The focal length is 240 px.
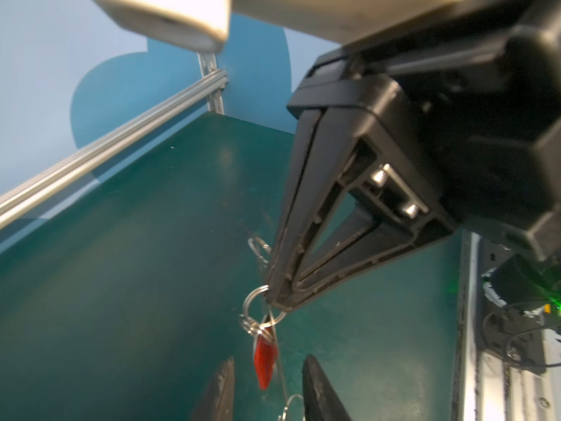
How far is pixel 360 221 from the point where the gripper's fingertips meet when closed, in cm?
7.6

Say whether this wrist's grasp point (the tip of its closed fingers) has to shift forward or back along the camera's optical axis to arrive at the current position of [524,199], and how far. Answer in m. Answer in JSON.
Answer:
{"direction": "back", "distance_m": 0.023}

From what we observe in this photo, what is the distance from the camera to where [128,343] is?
0.294 m

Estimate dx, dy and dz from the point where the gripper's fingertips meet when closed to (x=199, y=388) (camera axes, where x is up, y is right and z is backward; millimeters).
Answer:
(-144, -93, -178)

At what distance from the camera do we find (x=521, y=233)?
68 mm

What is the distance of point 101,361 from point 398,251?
0.375 meters

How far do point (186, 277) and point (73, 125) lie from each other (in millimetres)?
360

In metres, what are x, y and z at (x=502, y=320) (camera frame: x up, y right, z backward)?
(-0.141, 0.303, -0.331)

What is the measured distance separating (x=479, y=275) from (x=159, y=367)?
1.609 feet

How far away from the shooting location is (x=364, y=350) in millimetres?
308

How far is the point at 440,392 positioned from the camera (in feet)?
0.927

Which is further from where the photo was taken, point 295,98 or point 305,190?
point 295,98

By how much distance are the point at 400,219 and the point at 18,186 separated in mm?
585

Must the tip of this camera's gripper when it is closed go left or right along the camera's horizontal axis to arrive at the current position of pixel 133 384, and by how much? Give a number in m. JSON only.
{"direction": "left", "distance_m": 0.176}

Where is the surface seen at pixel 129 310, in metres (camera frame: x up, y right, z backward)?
(-0.139, -0.225, -0.324)

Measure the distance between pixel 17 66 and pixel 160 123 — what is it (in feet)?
0.766

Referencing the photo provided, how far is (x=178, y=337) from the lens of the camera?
304 millimetres

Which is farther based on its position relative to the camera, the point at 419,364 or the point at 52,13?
the point at 52,13

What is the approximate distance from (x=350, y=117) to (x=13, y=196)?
540 mm

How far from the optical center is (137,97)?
537 mm

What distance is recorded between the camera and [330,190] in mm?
84

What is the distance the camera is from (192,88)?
629mm

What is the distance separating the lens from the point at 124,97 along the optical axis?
0.512 metres

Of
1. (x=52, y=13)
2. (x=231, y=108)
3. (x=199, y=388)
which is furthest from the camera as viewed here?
(x=231, y=108)

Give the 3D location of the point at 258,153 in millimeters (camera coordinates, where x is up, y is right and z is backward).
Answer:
(127, -59, -598)

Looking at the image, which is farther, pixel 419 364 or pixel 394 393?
pixel 419 364

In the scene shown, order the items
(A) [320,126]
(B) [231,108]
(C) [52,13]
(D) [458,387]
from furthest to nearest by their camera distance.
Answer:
1. (B) [231,108]
2. (C) [52,13]
3. (D) [458,387]
4. (A) [320,126]
